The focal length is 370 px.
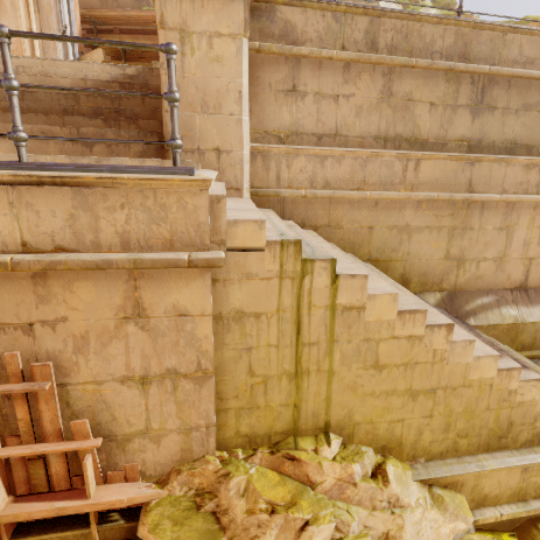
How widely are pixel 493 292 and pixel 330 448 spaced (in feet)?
16.2

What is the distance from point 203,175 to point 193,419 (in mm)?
2413

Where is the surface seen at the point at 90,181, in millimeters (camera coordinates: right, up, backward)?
(-1432, 718, -3148)

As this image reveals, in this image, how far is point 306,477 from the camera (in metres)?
3.99

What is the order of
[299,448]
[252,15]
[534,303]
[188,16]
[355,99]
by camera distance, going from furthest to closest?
[534,303]
[355,99]
[252,15]
[188,16]
[299,448]

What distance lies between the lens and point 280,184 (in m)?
6.00

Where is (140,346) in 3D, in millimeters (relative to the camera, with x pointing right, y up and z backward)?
(-1186, -714, -3611)

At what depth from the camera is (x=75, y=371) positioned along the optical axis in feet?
11.8

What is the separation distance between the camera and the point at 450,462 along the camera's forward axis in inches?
176

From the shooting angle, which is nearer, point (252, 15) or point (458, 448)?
point (458, 448)

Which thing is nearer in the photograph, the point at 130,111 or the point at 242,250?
the point at 242,250

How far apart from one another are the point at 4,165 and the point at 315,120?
14.2ft

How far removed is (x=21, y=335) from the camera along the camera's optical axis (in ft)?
11.3

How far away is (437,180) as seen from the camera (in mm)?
6266

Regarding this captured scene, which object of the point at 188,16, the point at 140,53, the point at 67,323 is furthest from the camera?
the point at 140,53

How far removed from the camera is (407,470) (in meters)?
4.32

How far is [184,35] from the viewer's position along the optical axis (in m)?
4.91

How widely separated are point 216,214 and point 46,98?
4.62 meters

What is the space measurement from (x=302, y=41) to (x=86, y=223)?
441 cm

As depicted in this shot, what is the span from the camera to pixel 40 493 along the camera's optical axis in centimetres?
386

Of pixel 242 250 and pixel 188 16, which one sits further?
pixel 188 16

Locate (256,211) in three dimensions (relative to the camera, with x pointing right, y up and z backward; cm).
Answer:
(-13, 62, -398)

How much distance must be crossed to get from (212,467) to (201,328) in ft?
5.10
